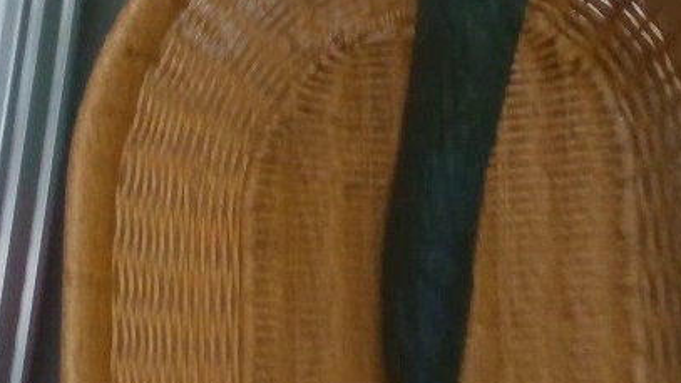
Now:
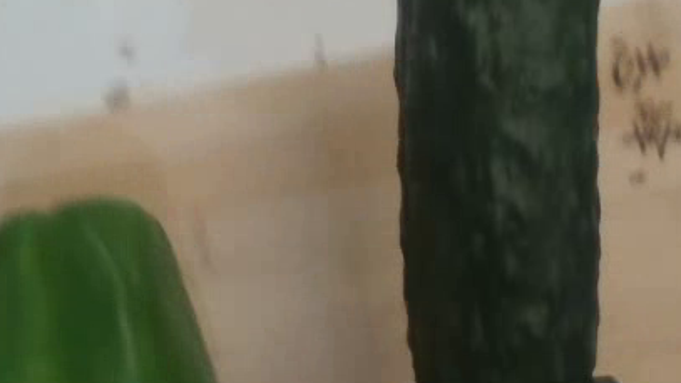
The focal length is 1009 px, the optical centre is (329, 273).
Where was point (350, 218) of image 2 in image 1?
out of view
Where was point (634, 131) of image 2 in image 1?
out of view
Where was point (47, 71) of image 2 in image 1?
out of view
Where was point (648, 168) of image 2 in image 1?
out of view
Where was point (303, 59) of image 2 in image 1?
out of view
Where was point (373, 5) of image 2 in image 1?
out of view
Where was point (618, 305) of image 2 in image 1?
out of view
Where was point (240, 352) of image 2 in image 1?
out of view
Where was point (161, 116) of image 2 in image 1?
out of view
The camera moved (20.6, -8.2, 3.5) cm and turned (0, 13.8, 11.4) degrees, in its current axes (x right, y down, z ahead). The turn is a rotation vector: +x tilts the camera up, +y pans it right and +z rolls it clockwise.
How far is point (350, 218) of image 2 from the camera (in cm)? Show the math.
In image 1: out of view, so can't triangulate
Estimated depth ≈ 34.2 cm
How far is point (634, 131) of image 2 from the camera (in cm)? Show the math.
In image 1: out of view, so can't triangulate
Estimated depth ≈ 33.3 cm
